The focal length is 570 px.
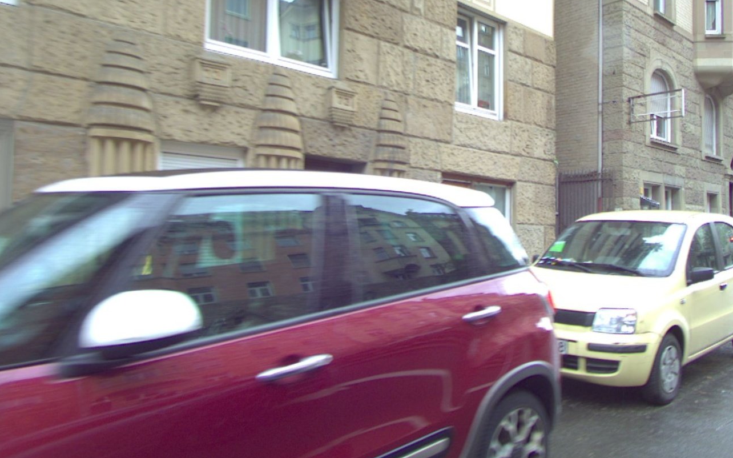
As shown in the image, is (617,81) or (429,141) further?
(617,81)

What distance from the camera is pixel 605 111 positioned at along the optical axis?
13.6 metres

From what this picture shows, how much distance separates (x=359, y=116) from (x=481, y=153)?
2.73 metres

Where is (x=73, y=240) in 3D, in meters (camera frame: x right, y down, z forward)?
(-0.88, 0.03, 1.73)

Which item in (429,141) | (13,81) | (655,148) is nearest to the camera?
(13,81)

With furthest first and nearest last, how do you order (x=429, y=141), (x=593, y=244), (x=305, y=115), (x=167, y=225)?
1. (x=429, y=141)
2. (x=305, y=115)
3. (x=593, y=244)
4. (x=167, y=225)

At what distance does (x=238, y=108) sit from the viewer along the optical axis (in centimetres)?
675

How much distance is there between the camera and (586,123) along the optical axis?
13917 millimetres

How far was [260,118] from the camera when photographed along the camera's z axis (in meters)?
6.96

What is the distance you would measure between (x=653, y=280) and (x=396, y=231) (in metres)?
3.17

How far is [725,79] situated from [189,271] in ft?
60.3

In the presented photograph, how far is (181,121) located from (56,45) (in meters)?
1.38

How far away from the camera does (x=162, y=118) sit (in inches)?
244

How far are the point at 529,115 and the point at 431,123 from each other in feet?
8.83

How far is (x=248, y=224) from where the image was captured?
2.02 metres

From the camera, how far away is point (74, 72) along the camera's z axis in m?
5.61

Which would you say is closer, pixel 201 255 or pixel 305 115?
pixel 201 255

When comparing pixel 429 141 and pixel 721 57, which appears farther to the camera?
pixel 721 57

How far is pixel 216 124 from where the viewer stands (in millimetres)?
6615

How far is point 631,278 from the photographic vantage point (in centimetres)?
472

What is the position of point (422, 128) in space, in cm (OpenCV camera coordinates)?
(88, -153, 883)

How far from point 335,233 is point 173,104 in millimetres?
4750

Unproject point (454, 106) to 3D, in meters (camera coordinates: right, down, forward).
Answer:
(1.45, -1.94, 9.26)
